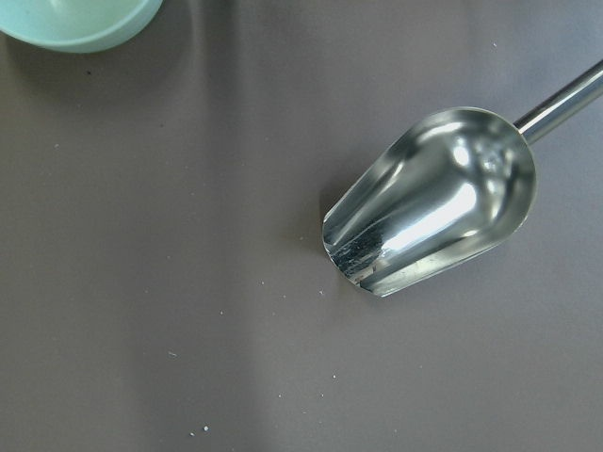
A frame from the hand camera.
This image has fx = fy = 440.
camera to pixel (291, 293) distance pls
323 millimetres
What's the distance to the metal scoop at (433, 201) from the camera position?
298 millimetres
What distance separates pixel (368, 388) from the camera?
324 millimetres
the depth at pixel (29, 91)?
319 millimetres
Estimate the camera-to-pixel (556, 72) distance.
326 millimetres
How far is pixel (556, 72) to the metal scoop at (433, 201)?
143 millimetres
